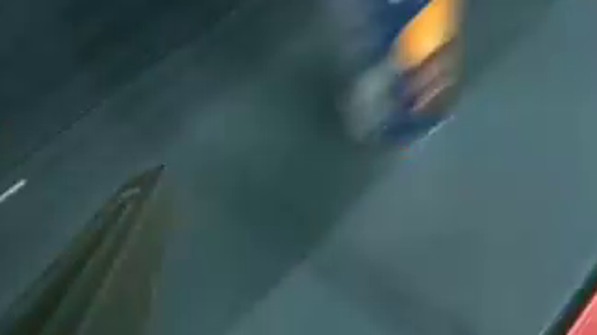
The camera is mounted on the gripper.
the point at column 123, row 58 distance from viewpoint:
41 centimetres
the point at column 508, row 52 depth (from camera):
45 centimetres
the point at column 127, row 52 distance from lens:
41 centimetres
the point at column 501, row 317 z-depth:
31 centimetres
